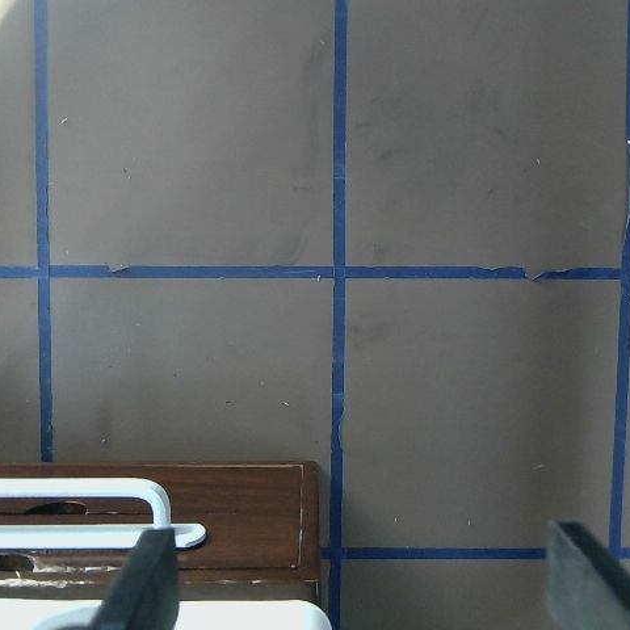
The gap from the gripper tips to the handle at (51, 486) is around 25.3 centimetres.
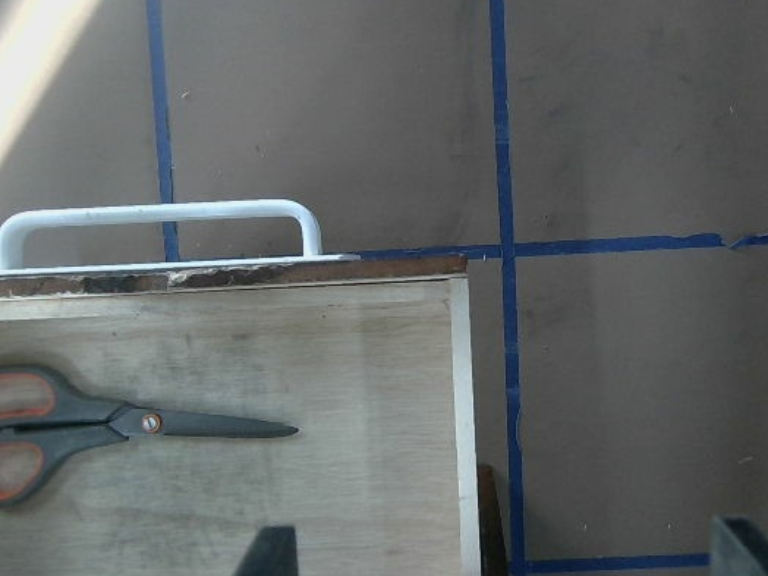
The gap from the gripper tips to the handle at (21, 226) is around 31.0 centimetres.
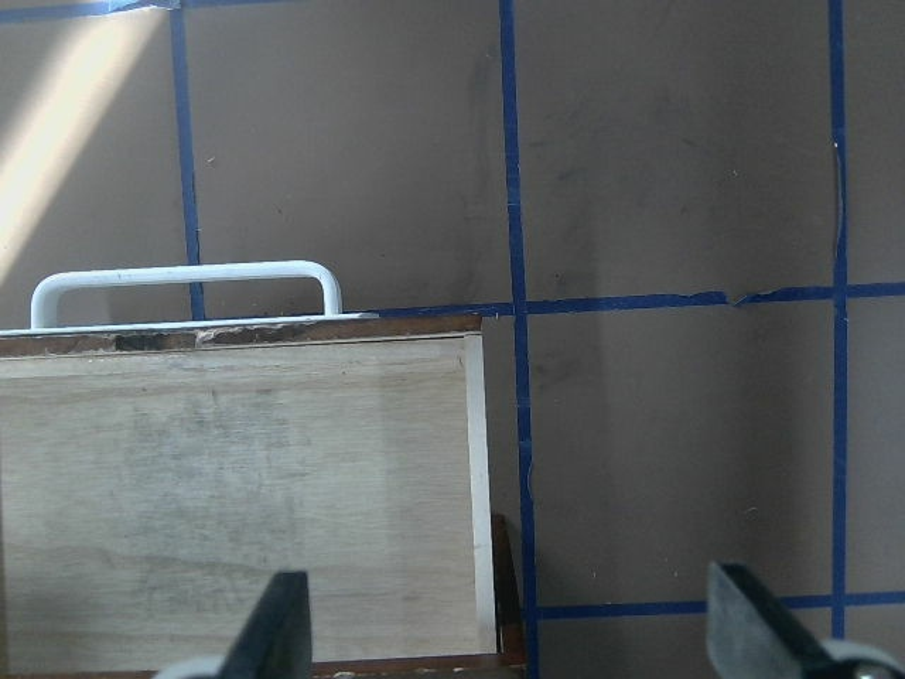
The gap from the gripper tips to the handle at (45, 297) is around 31.0 centimetres.
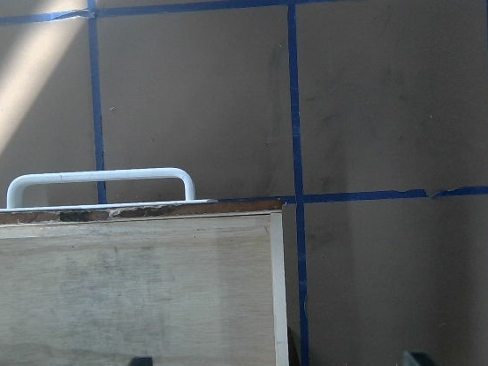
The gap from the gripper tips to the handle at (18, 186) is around 30.3 centimetres.
